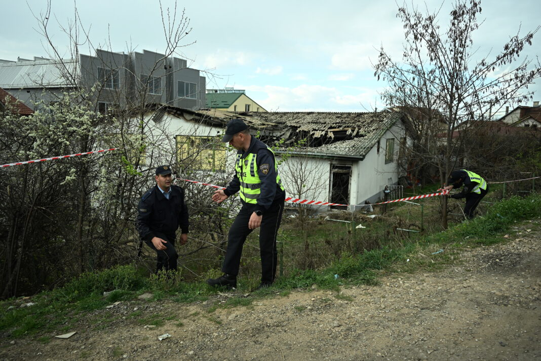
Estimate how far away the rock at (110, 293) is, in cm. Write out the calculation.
Edge pixels: (103, 295), (119, 291)
Real span ≈ 16.7 cm
Apparent span = √((119 - 103)² + (295 - 291)²) = 16 px
Focal length ≈ 420 px
Depth = focal length · real span / apparent span = 420 · 16.7 / 16 = 438.4 cm
